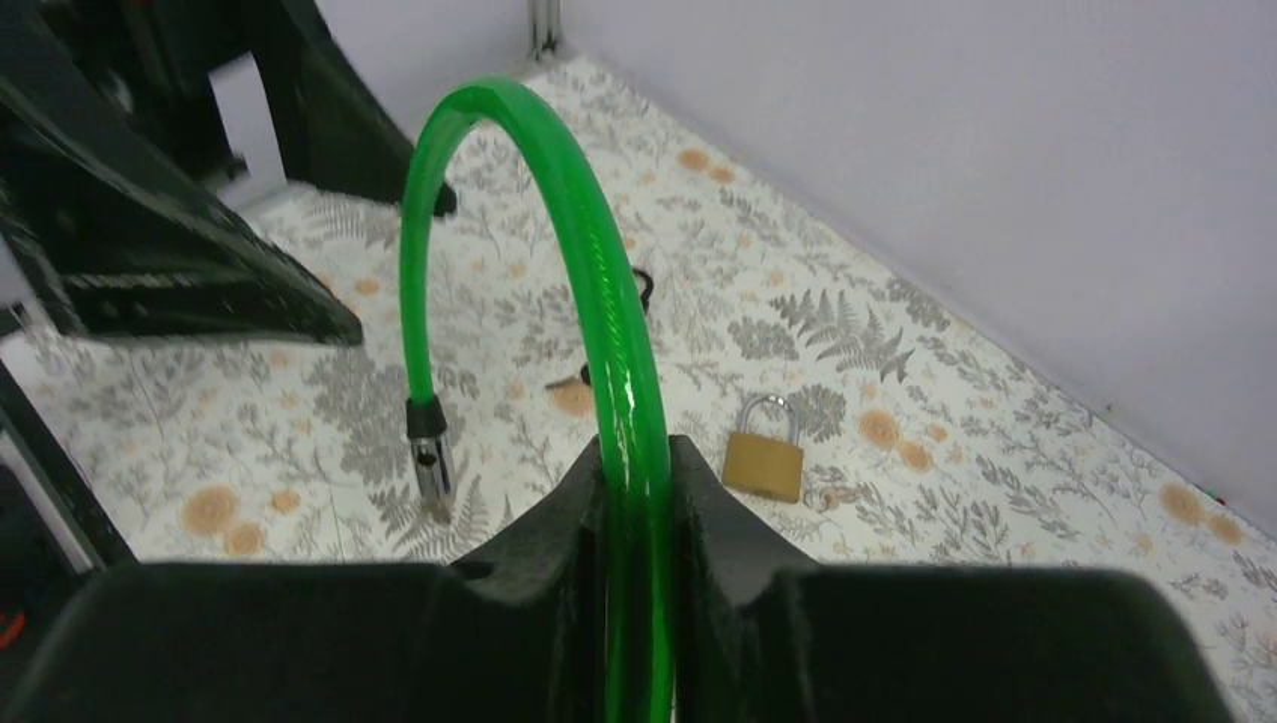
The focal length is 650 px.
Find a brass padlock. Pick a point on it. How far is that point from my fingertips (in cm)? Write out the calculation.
Where the fingertips would meet: pixel (641, 449), depth ≈ 14.9 cm
Brass padlock: pixel (764, 460), depth ≈ 56.6 cm
Ahead = object depth - fingertip depth = 56.6 - 14.9 = 41.7 cm
Right of the fingertips ≈ 10.5 cm
Down from the fingertips ≈ 6.1 cm
Total distance = √(ahead² + right² + down²) = √(41.7² + 10.5² + 6.1²) = 43.4 cm
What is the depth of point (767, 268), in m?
0.706
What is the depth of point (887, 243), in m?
0.722
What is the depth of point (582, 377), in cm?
60.1
